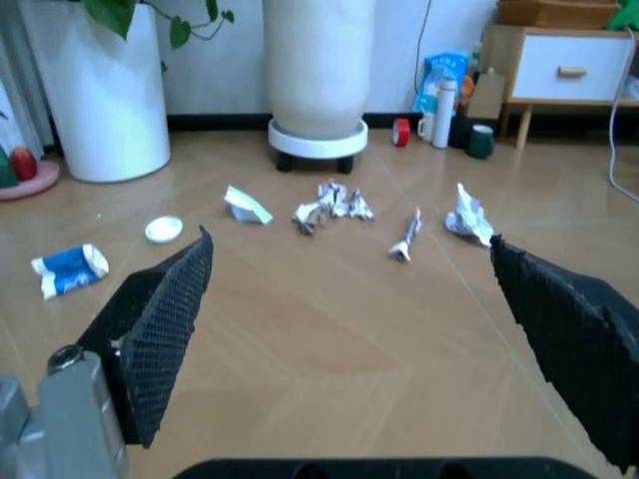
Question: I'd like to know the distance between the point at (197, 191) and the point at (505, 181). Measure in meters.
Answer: 1.123

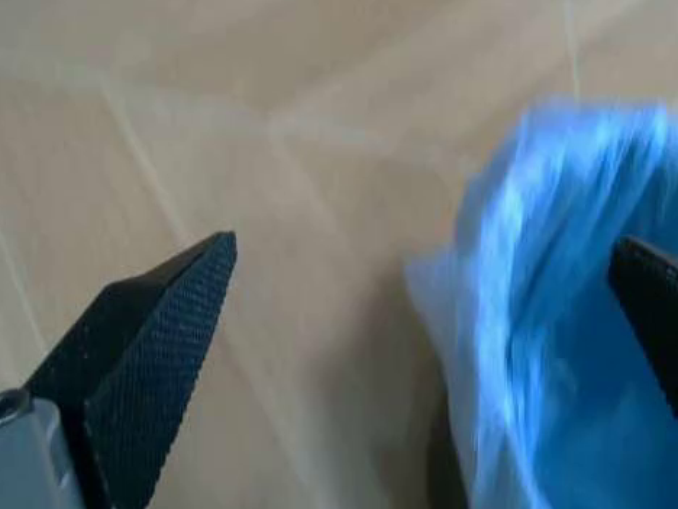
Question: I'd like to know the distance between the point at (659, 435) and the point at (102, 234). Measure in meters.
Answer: 0.558

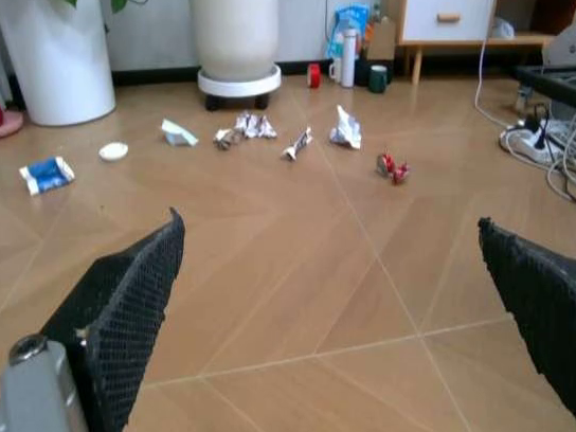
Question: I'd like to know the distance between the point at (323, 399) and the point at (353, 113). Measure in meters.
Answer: 1.163

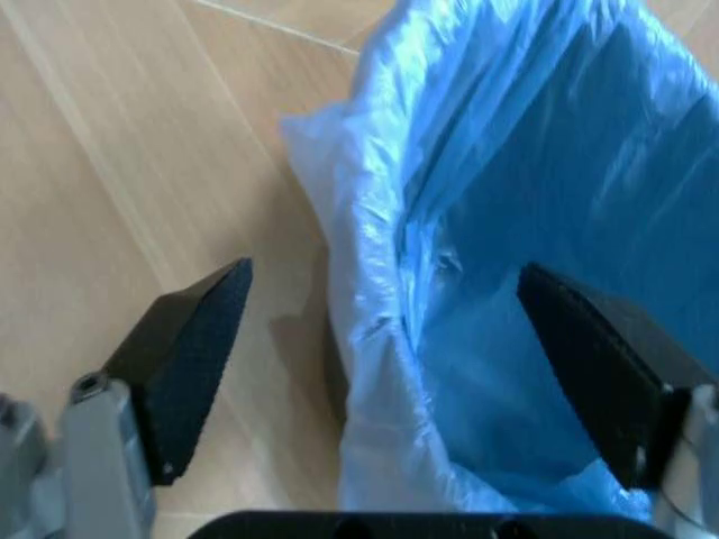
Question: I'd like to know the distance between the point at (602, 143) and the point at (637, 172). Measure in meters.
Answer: 0.026

